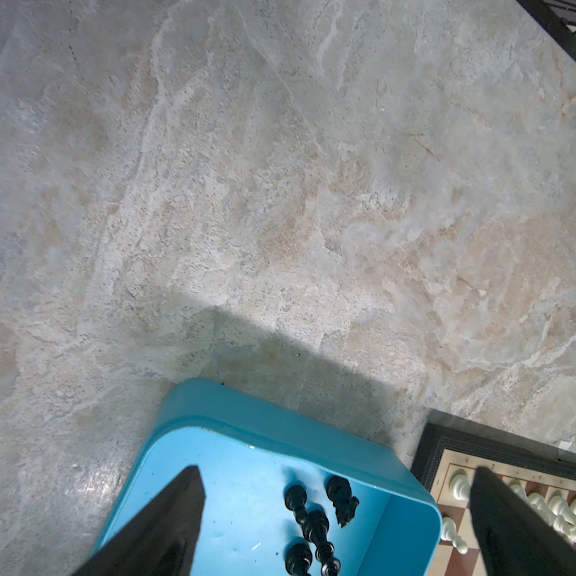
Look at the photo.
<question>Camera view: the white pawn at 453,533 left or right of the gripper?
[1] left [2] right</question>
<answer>2</answer>
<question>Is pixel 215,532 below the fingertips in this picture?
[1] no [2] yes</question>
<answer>2</answer>
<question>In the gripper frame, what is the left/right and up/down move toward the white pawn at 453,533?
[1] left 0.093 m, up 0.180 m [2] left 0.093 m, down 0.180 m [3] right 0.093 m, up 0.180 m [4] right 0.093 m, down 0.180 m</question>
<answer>4</answer>
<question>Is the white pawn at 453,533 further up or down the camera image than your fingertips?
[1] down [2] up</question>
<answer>1</answer>
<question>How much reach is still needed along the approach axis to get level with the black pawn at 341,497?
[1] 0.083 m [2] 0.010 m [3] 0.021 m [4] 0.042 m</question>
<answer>1</answer>
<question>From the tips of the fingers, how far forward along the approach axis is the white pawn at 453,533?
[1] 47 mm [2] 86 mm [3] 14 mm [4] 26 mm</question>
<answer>2</answer>
